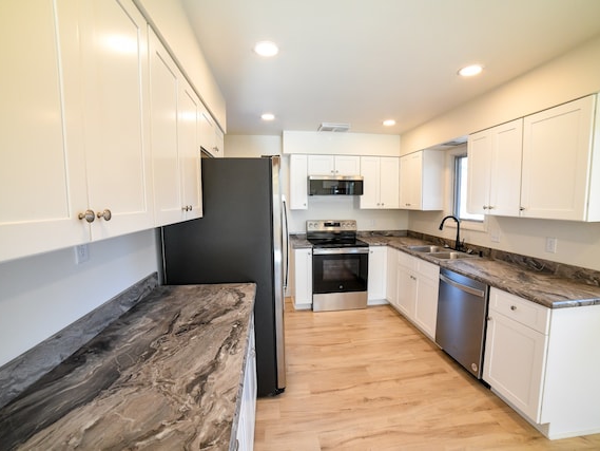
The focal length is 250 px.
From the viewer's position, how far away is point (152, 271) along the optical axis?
5.67 ft

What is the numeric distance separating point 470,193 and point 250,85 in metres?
2.32

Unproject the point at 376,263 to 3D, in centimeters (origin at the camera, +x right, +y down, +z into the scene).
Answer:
(109, 54, 354)

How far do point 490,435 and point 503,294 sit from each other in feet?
3.02

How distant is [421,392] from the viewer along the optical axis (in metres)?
2.01

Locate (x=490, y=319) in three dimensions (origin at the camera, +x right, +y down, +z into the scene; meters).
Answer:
(1.46, 0.71, 1.89)

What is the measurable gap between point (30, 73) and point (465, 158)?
3767mm

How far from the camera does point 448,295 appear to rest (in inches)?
91.6

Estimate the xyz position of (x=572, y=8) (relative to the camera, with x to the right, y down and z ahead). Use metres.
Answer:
(1.44, -1.14, 1.30)

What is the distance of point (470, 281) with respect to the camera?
205 cm

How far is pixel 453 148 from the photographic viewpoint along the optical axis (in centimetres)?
322

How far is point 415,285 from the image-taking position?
2.90 m

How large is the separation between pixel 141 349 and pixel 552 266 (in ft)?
9.24

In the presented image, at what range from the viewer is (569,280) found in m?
1.81

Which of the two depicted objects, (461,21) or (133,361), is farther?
(461,21)

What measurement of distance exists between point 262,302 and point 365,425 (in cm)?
110

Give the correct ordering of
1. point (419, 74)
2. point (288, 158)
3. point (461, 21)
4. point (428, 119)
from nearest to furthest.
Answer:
point (461, 21)
point (419, 74)
point (428, 119)
point (288, 158)

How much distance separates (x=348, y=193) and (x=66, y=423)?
3368 mm

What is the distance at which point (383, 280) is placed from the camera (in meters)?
3.58

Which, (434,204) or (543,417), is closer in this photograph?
(543,417)

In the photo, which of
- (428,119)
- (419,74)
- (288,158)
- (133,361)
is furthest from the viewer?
(288,158)

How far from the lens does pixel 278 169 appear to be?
6.08ft

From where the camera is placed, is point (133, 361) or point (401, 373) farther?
point (401, 373)
